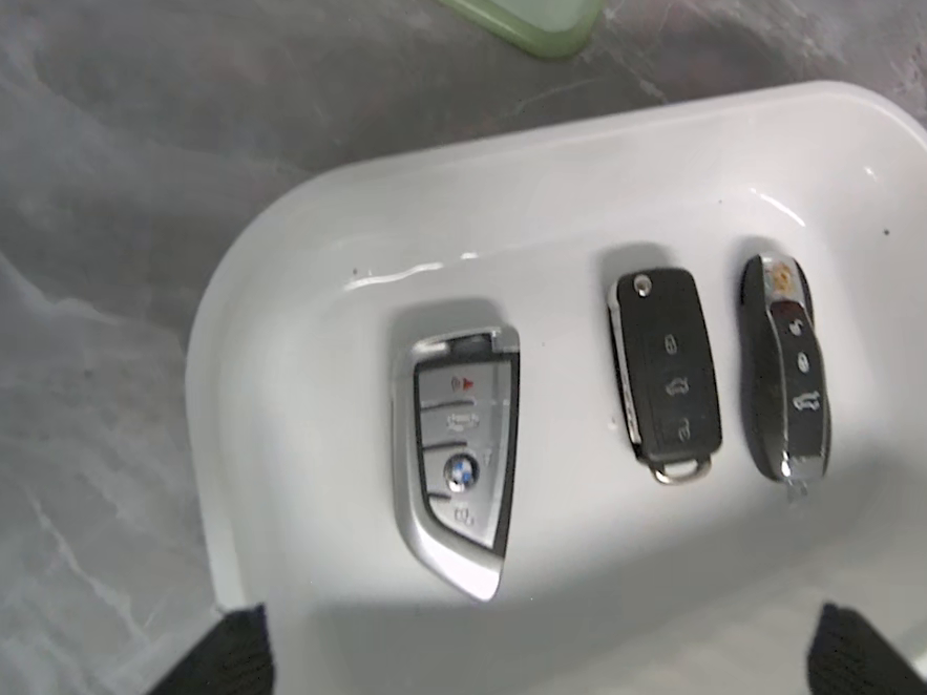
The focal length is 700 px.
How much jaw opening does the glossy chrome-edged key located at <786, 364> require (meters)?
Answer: Approx. 0.028 meters.
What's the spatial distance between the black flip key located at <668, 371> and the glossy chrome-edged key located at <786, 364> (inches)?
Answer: Approx. 1.8 inches.
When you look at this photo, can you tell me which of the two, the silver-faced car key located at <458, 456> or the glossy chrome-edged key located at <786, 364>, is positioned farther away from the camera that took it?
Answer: The glossy chrome-edged key.
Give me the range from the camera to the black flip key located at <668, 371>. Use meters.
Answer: Approx. 0.238 meters.
